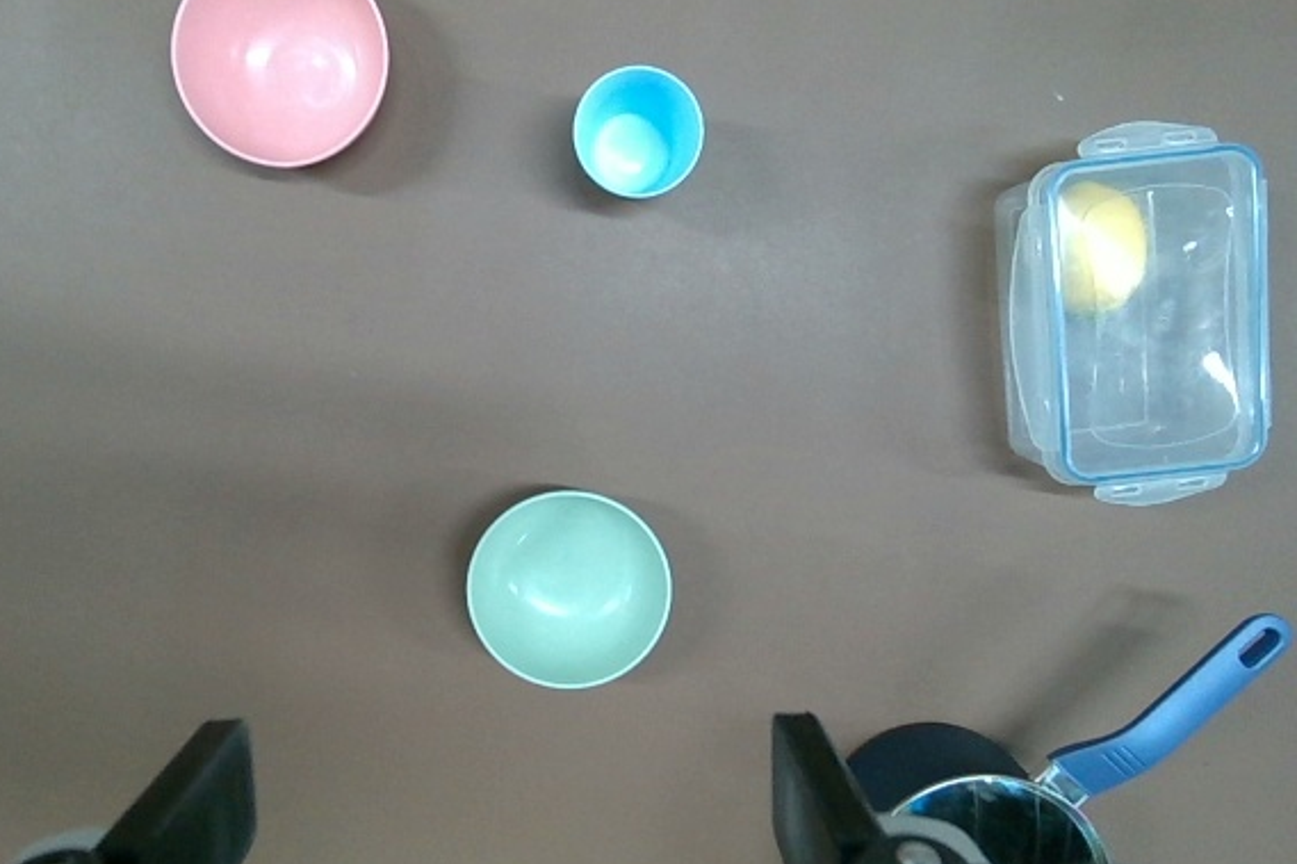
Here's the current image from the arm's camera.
Not the length, the width: how wide is the blue bowl at pixel (x=641, y=121)? 8.2 cm.
Check whether the width of the green bowl at pixel (x=570, y=593) is under 6.5 cm. Reply YES or NO. NO.
distance from camera to the blue bowl at pixel (x=641, y=121)? 58.6 cm.
